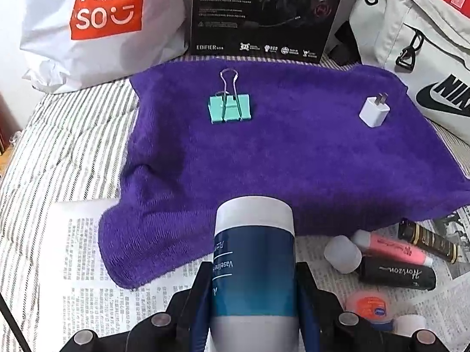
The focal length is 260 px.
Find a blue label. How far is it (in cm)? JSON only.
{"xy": [254, 263], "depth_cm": 9.4}
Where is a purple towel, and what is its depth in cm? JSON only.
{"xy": [306, 151], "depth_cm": 25.8}
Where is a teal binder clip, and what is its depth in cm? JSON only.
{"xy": [227, 106], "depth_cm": 25.8}
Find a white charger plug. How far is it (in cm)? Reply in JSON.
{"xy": [376, 108], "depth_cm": 28.2}
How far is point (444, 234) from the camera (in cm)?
23.2
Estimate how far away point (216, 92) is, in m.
0.286
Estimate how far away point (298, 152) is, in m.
0.255
